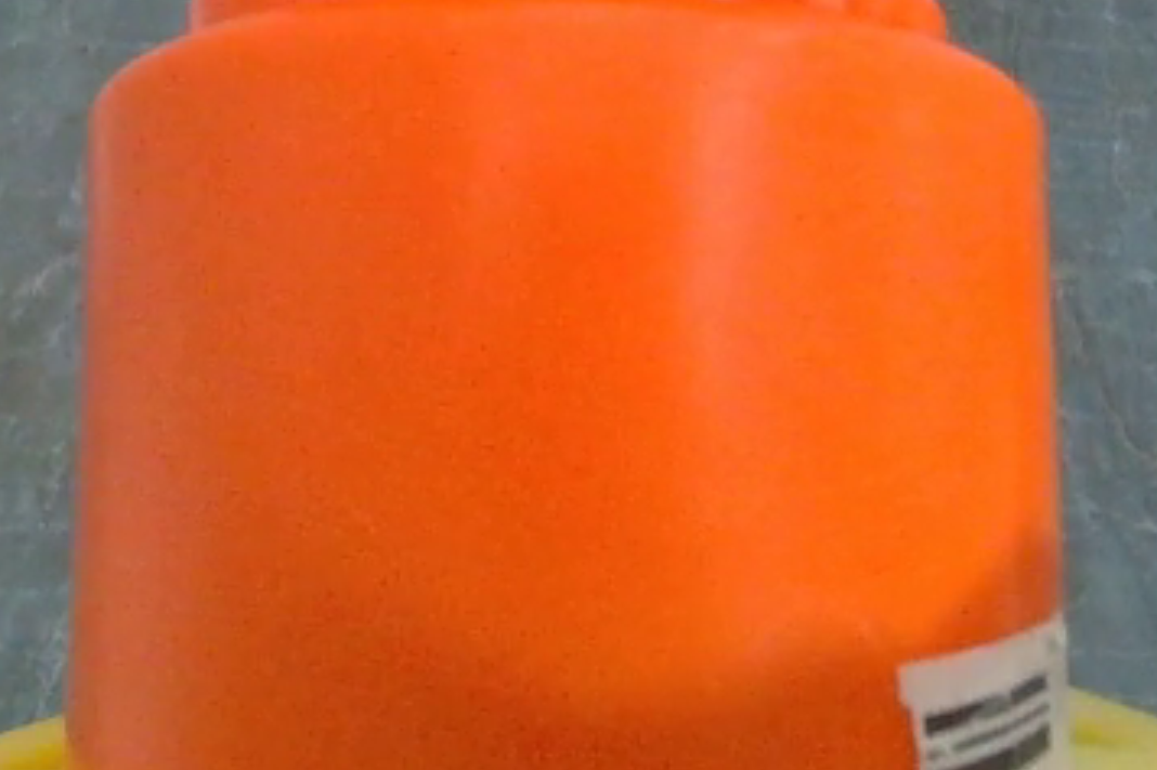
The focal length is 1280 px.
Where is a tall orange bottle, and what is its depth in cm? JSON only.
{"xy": [570, 651], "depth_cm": 4.9}
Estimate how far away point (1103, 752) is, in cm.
7.2
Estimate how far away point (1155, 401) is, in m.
0.326
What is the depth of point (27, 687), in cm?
28.0
